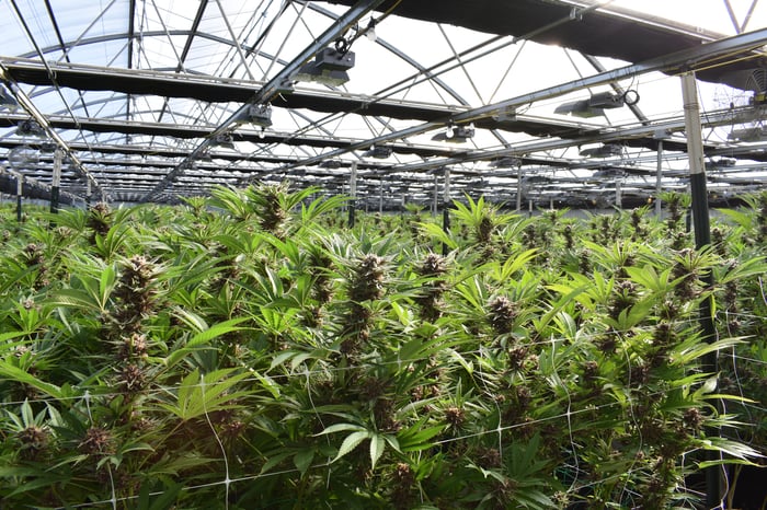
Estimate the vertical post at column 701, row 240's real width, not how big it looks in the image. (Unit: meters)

0.08 m

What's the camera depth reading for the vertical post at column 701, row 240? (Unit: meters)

3.48 m

